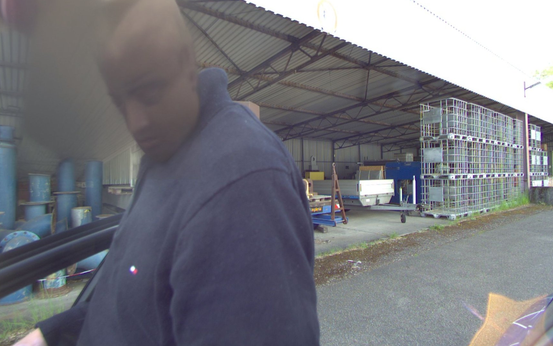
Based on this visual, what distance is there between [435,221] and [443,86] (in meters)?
7.14

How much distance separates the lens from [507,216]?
32.0ft

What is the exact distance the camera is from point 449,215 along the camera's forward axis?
963 cm

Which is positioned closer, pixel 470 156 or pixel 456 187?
pixel 456 187

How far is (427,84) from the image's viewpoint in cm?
1459

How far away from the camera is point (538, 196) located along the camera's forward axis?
44.3ft

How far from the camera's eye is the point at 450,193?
10381mm

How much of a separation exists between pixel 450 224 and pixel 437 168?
279 centimetres

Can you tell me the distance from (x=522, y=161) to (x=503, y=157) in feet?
3.77

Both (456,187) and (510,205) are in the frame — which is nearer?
(456,187)

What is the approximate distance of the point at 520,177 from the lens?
46.5ft

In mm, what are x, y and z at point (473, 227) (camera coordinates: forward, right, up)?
(8060, 5263, -1301)

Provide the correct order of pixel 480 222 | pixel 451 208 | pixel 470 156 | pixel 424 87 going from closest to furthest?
pixel 480 222
pixel 451 208
pixel 470 156
pixel 424 87

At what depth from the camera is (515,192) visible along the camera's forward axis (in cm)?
1410

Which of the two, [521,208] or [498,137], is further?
[498,137]

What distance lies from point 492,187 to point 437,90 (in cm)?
654

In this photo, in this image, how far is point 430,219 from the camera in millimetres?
9127

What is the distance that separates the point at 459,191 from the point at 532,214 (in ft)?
6.89

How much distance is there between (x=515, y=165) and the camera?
12894mm

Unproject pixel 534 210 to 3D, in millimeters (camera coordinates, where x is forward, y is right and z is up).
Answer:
(11331, 9595, -1260)

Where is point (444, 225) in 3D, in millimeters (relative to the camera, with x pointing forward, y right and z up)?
(8134, 4575, -1264)

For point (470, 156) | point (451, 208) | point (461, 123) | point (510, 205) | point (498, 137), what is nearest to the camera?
point (461, 123)

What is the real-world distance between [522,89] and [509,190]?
4.15 metres
